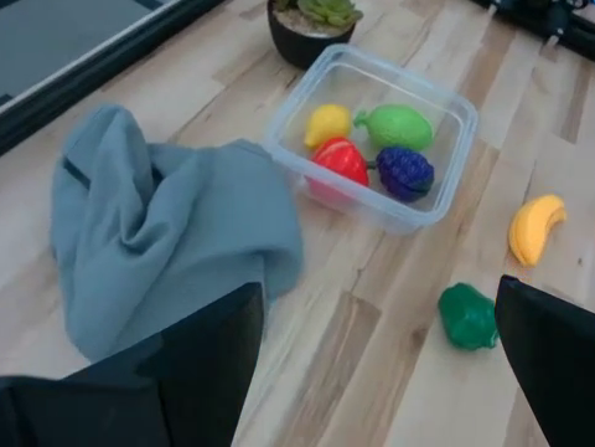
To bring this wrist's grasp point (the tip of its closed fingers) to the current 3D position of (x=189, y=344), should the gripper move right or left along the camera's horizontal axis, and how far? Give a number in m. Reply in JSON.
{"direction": "left", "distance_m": 0.040}

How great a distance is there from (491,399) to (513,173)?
0.263m

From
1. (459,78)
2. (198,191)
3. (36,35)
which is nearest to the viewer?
(198,191)

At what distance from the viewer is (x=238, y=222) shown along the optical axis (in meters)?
0.319

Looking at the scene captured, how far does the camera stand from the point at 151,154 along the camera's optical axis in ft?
1.227

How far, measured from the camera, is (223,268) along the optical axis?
307mm

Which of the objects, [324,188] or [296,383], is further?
[324,188]

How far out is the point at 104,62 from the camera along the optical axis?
1.425 feet

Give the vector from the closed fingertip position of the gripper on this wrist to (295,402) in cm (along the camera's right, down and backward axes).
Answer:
(-2.3, 11.4, -19.3)

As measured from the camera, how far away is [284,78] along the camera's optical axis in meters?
0.479

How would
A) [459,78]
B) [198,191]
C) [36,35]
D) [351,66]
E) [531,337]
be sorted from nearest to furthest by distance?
[531,337] → [198,191] → [351,66] → [459,78] → [36,35]

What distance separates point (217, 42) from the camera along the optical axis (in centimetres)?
49.7

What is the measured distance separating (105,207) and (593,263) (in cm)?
46.6

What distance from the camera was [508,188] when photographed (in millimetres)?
436

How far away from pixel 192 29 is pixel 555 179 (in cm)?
47.6

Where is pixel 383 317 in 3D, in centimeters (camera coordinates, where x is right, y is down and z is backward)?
(7.5, 8.1, -34.3)

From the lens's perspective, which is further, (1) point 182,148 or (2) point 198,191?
(1) point 182,148

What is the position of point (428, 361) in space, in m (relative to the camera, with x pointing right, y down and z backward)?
(0.110, 0.116, -0.326)

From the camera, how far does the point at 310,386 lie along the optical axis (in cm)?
30.8

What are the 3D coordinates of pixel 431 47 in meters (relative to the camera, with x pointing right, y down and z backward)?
(0.192, -0.250, -0.555)

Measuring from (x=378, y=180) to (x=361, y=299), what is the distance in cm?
13.0

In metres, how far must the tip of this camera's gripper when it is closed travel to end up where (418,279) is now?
0.275

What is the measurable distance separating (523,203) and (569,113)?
20.3 cm

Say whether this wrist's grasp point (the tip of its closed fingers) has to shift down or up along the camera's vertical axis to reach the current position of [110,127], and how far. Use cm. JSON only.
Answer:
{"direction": "up", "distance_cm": 9.4}

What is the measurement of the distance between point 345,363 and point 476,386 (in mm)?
114

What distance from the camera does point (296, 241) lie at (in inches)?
12.85

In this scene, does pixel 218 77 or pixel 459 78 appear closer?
pixel 218 77
